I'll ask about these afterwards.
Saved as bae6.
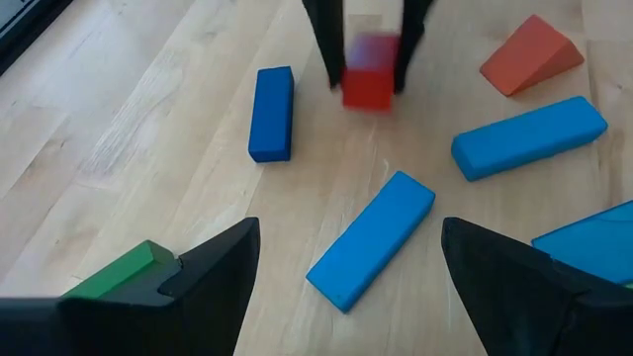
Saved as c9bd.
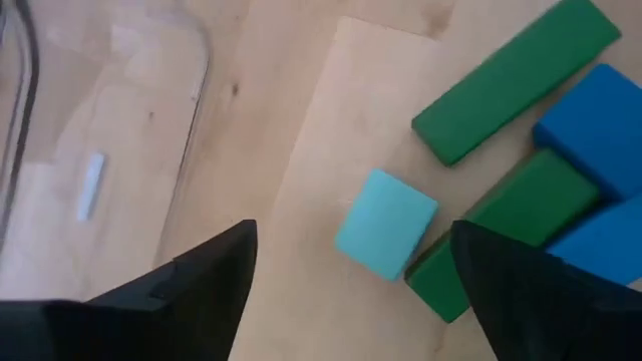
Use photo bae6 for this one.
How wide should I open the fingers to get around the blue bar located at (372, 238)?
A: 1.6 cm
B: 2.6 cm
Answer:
B
